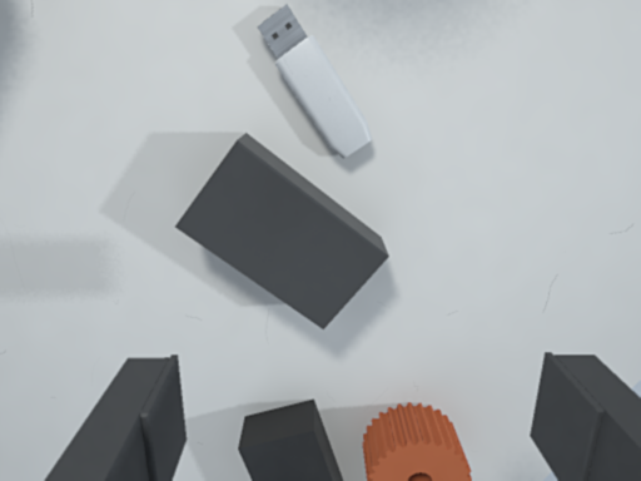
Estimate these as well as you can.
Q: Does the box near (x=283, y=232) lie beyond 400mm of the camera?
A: No.
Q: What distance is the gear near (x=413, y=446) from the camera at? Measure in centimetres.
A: The gear near (x=413, y=446) sits about 18.5cm away.
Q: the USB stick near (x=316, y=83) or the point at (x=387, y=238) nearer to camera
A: The closer one is the USB stick near (x=316, y=83).
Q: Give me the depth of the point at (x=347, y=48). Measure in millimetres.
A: Close to 157mm.
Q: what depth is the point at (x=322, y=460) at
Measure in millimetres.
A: It's about 191mm away.
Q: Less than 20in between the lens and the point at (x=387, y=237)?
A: Yes.
